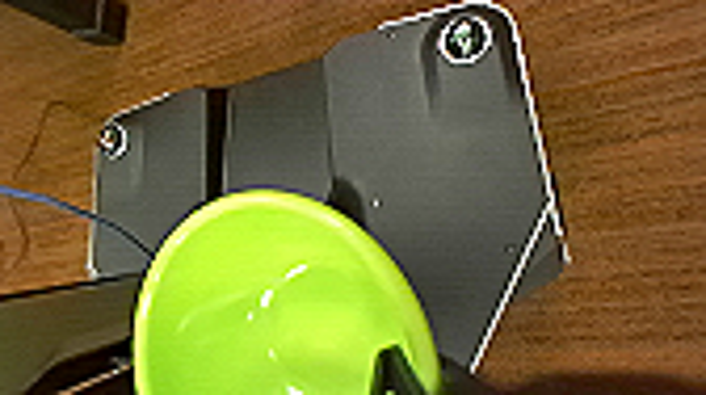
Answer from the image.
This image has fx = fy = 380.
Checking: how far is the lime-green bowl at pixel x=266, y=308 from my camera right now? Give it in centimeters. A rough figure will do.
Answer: 17 cm or so.
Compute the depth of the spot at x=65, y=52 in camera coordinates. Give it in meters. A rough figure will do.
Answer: Looks like 0.90 m.
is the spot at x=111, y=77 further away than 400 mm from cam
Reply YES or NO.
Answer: YES
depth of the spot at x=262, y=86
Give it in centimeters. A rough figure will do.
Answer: The camera is 59 cm from the spot at x=262, y=86.
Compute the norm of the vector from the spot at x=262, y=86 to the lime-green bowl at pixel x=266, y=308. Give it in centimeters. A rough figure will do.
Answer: About 48 cm apart.
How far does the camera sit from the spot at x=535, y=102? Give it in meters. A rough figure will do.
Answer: 0.44 m or so.
